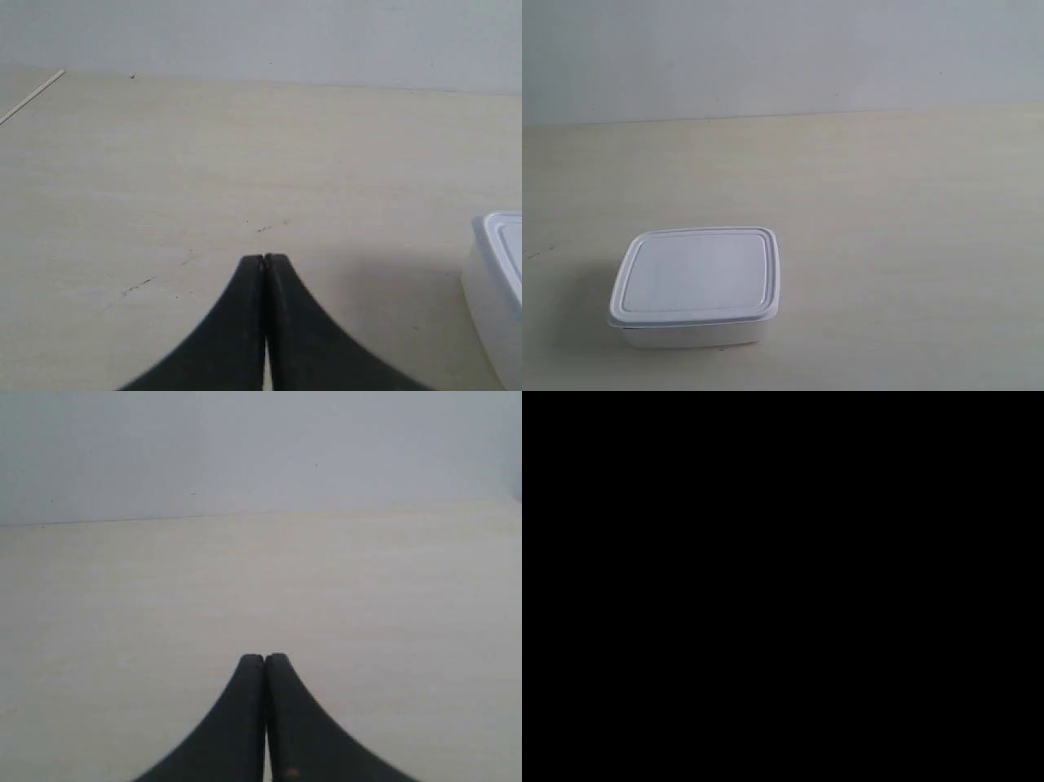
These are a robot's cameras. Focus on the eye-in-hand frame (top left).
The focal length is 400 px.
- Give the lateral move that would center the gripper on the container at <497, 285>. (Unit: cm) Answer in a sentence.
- The lateral move that lines the hand up with the container at <497, 285> is 15.2 cm right.
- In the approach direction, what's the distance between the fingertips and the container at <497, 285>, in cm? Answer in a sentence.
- Depth-wise, along the approach, the container at <497, 285> lies in front of the fingers by 12.0 cm.
